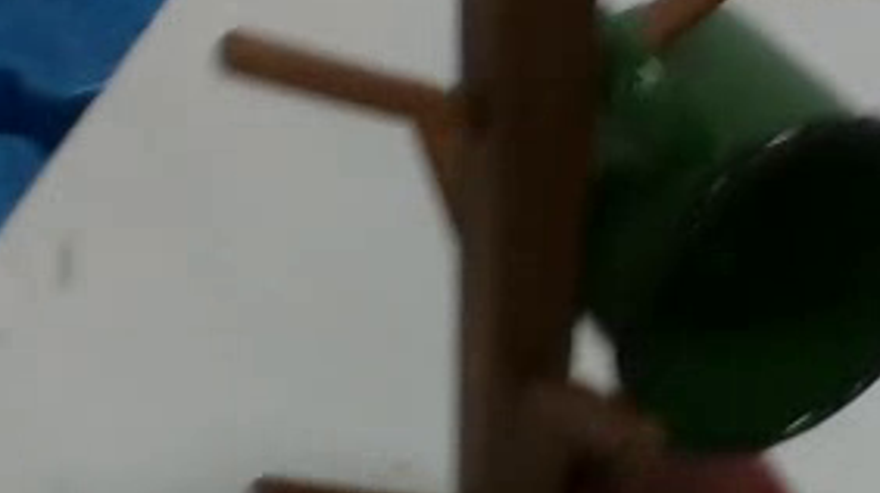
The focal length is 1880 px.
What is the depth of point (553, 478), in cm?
46.2
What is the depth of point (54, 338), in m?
0.72
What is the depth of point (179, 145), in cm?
79.6
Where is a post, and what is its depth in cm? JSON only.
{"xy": [525, 366], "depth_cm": 43.6}
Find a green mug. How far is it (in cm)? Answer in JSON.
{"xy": [766, 241], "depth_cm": 45.5}
